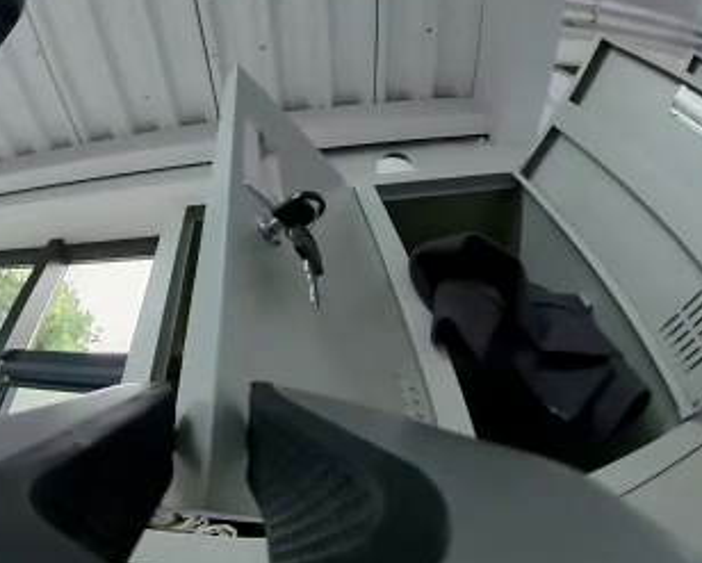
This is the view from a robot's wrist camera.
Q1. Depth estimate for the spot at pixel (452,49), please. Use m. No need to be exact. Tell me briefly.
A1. Around 1.4 m.

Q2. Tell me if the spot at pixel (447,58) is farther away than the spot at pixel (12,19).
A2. Yes.

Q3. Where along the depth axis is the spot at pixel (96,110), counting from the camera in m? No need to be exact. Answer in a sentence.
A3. Its depth is about 1.2 m.

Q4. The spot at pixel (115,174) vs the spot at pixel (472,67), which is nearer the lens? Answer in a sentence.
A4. The spot at pixel (115,174) is in front.

